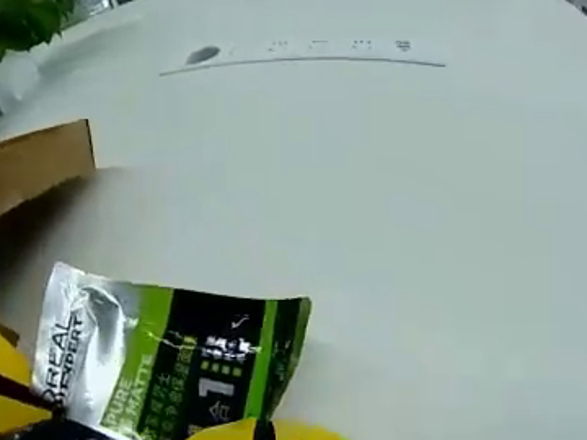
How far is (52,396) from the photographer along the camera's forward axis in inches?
5.11

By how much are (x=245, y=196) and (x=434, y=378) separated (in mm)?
139

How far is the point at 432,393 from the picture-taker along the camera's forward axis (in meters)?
0.119

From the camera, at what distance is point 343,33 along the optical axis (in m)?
0.331

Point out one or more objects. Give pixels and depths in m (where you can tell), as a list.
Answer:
- pouch (162,374): 0.134 m
- round white table (475,209): 0.171 m
- cable port strip (302,49)

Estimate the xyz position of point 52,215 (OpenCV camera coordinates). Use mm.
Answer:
(-188, -10, 225)

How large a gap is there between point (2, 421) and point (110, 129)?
10.57 inches

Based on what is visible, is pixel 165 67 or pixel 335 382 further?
pixel 165 67

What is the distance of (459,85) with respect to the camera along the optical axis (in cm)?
24.7

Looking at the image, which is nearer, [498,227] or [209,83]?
[498,227]

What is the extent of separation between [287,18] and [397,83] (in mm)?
215

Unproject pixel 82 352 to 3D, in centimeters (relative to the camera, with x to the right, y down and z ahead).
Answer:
(-11.1, 6.7, 14.6)

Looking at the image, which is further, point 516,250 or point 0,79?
point 0,79

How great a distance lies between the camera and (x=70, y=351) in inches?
5.74

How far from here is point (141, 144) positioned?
256 millimetres

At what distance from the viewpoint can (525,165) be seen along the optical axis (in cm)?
18.7

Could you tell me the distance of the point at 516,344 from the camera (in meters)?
0.124

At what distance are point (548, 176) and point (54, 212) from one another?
359mm
